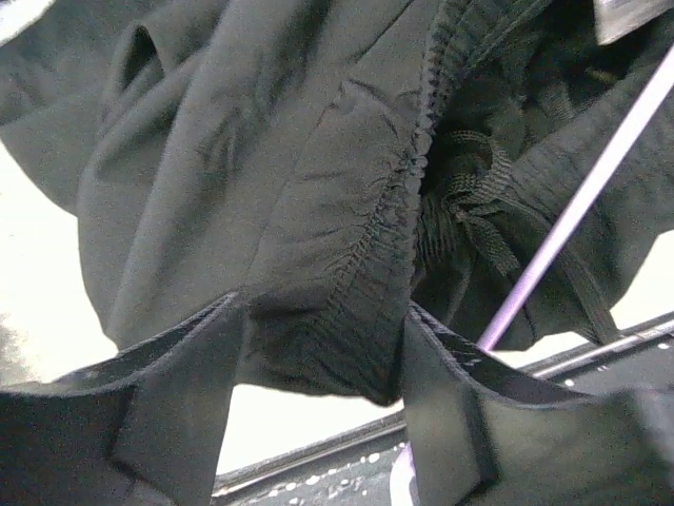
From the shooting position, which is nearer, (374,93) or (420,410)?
(420,410)

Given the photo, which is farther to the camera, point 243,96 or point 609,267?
point 609,267

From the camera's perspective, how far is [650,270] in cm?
23.5

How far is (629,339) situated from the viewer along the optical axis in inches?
9.38

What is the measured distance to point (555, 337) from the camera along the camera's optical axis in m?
0.238

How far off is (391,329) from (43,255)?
8.34 inches

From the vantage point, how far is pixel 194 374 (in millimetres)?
94

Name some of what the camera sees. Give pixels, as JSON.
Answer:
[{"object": "lavender hanger", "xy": [590, 189]}]

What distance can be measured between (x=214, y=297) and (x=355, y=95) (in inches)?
3.51

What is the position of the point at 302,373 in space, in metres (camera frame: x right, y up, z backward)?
(-0.011, -0.041, -0.143)

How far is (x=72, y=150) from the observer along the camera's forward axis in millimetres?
217

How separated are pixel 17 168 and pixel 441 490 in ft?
0.873

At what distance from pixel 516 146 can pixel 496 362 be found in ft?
0.407

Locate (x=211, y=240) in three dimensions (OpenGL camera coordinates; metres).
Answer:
(-0.047, 0.006, -0.157)

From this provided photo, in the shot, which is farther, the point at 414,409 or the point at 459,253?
the point at 459,253

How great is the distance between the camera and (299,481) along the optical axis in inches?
9.57

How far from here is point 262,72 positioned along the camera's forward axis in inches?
5.67

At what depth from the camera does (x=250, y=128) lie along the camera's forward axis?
5.84 inches
